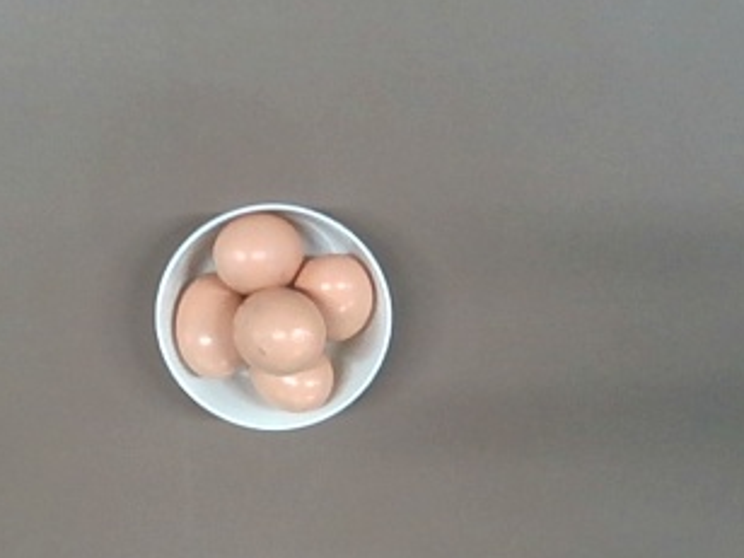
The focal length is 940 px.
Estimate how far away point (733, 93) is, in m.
0.47
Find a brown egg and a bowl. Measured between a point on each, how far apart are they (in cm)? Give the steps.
Brown egg: at (281, 329), depth ≈ 44.0 cm
Bowl: at (233, 397), depth ≈ 49.4 cm
Difference across the image ≈ 4.1 cm
Depth difference = 49.4 − 44.0 = 5.4 cm
Total distance = √(difference across the image² + depth difference²) = √(4.1² + 5.4²) = 6.8 cm
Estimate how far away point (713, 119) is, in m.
0.48
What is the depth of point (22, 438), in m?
0.55
